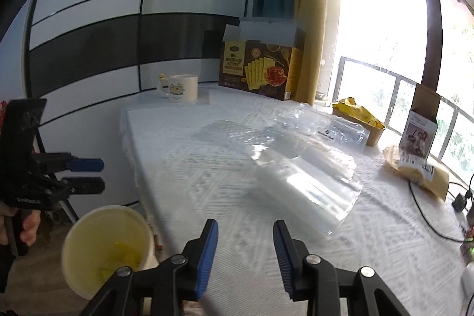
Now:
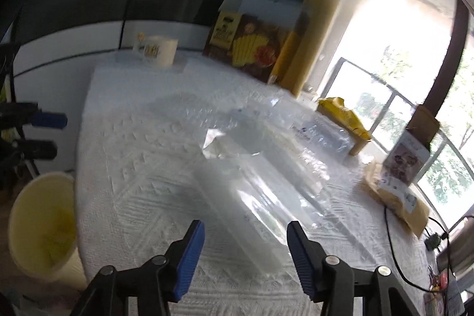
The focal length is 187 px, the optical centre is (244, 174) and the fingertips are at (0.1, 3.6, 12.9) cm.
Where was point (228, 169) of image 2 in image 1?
[280, 170]
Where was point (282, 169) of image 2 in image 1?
[318, 165]
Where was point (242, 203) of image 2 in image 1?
[298, 192]
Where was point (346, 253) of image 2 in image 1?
[383, 218]
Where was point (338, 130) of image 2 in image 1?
[354, 126]
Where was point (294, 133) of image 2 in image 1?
[320, 137]
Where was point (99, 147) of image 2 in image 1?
[166, 172]
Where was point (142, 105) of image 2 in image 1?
[189, 135]
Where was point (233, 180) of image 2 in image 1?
[287, 177]
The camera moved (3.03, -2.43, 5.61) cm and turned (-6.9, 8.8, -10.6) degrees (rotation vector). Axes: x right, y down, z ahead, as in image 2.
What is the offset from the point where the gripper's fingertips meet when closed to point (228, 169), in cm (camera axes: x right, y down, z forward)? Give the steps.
Match in image 1: (280, 170)
Lens distortion: small
Corrected for the turn = (280, 170) rotated by (6.9, -8.8, 10.6) degrees = (253, 152)
Shift in x = 253 - 228 = 25 px
Pixels from centre = 253 - 244 = 9 px
Depth = (focal length · move right - pixels from centre · move ahead) / shift = (187 · 3.03 - 9 · 5.61) / 25 = (566.61 - 50.49) / 25 = 516.12 / 25 = 20.6 cm
Right of the camera = (x - centre x) · depth / focal length = (228 - 244) · 20.6 / 187 = -1.8 cm
Down from the camera = (y - centre y) · depth / focal length = (169 - 174) · 20.6 / 187 = -0.6 cm
From the fingertips = (right, down, depth) - fingertips = (-1.8, -0.6, 20.6) - (0.1, 3.6, 12.9) = (-1.9, -4.2, 7.7) cm
Is that point where the fingertips would close? no
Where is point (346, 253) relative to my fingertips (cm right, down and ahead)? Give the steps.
Match in image 1: (383, 218)
Lens distortion: too large to triangulate
Estimated depth ≈ 17.7 cm
Right of the camera ≈ 11.8 cm
Down from the camera ≈ 9.0 cm
From the fingertips = (right, down, depth) - fingertips = (11.8, 9.0, 17.7) - (0.1, 3.6, 12.9) = (11.7, 5.4, 4.8) cm
Is that point where the fingertips would close? no
